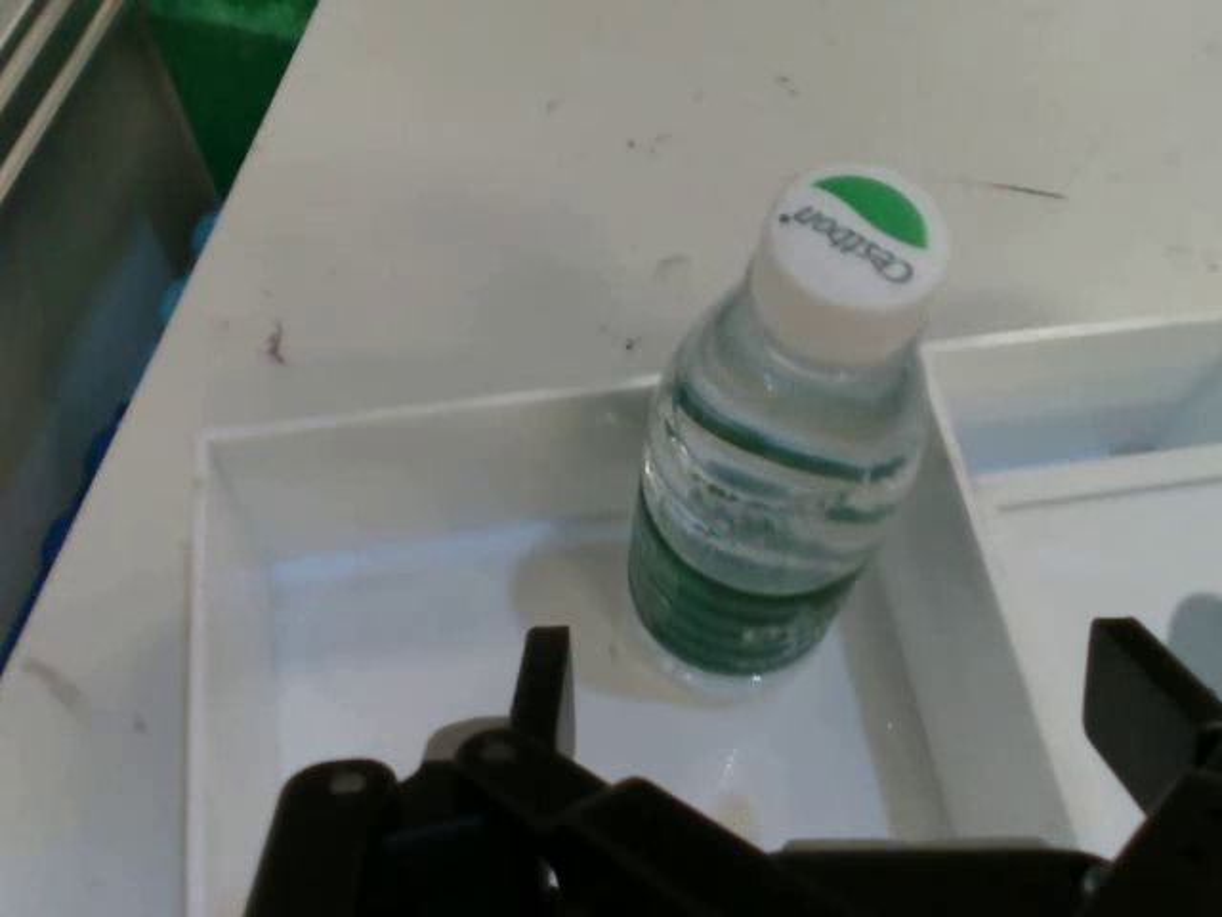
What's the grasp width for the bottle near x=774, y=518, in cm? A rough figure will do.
6
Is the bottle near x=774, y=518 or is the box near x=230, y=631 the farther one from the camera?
box
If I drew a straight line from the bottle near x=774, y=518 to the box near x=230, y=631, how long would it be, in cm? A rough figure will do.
14
